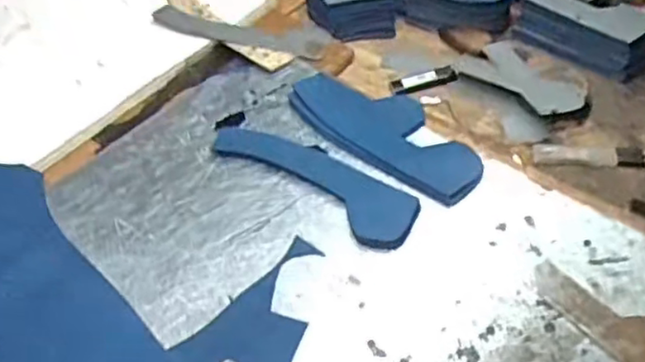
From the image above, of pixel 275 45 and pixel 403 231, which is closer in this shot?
pixel 403 231

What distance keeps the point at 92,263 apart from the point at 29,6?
428mm

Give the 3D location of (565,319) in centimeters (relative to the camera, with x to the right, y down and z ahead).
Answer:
(20.3, 11.6, 54.9)

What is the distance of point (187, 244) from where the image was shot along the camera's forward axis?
2.081 feet

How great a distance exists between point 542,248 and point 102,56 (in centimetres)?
56.1

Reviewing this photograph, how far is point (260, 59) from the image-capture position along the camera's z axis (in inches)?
31.40

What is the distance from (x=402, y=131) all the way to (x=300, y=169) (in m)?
0.12

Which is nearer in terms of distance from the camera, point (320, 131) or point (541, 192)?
point (541, 192)

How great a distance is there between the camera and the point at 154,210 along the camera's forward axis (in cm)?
66.8

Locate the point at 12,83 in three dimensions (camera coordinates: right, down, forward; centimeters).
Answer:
(-36.9, -11.6, 77.9)

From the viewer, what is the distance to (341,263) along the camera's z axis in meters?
0.61

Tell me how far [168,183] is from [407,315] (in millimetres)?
290

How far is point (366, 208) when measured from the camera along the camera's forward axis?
2.111ft

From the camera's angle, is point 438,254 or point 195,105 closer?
point 438,254

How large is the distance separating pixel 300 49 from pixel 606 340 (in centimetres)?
48.2

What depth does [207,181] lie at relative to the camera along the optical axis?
689 mm

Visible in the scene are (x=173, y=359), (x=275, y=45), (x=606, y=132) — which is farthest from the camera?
(x=275, y=45)

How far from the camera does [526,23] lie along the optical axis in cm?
83.1

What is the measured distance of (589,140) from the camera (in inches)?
28.07

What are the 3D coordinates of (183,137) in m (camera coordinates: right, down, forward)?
(-0.154, -0.048, 0.729)

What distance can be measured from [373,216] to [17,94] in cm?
45.1

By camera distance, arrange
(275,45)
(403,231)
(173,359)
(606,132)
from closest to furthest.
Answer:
(173,359)
(403,231)
(606,132)
(275,45)

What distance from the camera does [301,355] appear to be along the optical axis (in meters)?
0.55
